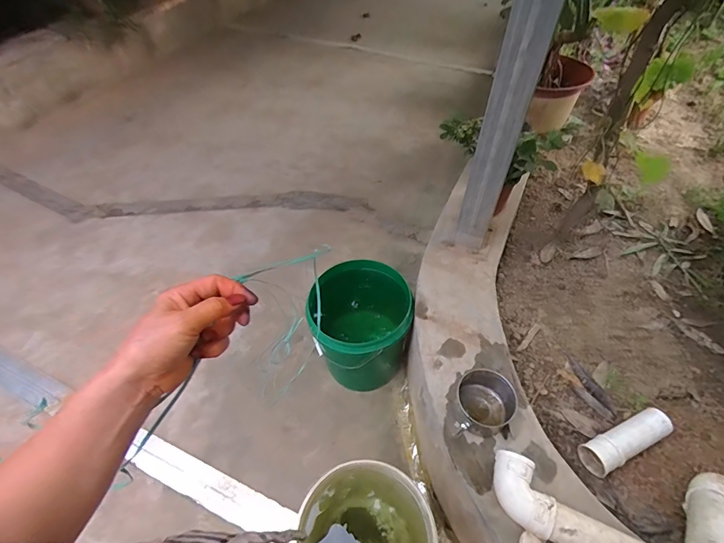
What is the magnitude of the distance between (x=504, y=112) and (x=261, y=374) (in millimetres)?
1176

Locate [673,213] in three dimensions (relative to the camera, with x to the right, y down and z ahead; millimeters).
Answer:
(1373, -255, 1715)

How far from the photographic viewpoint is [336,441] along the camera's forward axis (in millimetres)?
1326

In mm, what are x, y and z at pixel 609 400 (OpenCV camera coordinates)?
(726, 378, 1141)

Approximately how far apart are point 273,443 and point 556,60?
1.880m

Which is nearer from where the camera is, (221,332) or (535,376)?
(221,332)

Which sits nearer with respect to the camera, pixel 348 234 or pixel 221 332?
pixel 221 332

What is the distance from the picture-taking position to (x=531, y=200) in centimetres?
174.7

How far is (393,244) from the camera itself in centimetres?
195.5

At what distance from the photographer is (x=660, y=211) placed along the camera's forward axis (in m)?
1.721

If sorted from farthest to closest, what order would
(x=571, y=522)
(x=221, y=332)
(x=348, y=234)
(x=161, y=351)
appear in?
(x=348, y=234), (x=571, y=522), (x=221, y=332), (x=161, y=351)

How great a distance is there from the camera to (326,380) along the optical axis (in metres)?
1.399

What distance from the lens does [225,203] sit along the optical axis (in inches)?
84.98

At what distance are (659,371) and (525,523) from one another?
77.7 centimetres

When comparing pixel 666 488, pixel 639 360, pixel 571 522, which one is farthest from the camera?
pixel 639 360

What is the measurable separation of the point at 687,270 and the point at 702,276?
0.166ft

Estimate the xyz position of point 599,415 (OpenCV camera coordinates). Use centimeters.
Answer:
(67.4, 40.8, 110.5)

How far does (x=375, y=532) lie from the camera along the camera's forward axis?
108.8 centimetres

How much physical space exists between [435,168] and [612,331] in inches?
52.92

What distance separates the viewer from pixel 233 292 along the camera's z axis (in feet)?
1.228

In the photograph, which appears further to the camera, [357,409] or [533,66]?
[357,409]

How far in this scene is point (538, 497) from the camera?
0.806 metres

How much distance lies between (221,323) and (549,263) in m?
1.430
